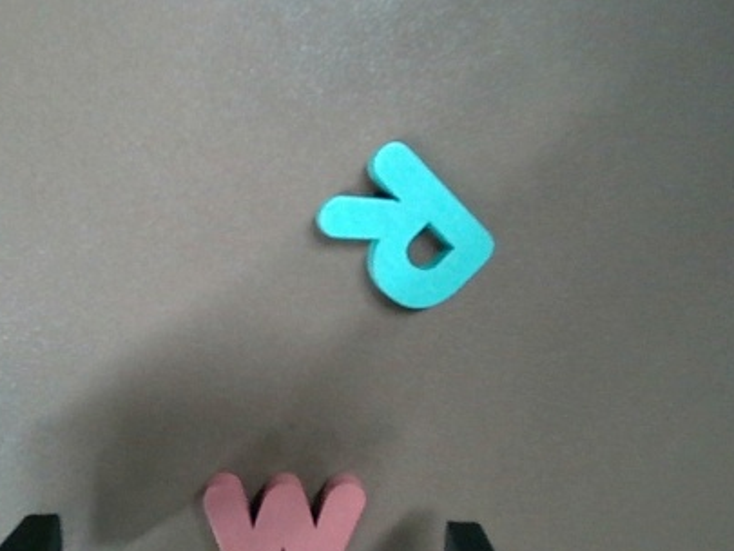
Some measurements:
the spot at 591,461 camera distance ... 17 cm
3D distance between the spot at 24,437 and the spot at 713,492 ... 16 cm
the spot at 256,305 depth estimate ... 16 cm
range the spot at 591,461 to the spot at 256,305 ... 9 cm
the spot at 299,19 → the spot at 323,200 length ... 4 cm
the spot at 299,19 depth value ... 15 cm
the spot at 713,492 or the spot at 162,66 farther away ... the spot at 713,492
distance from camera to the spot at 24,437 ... 15 cm
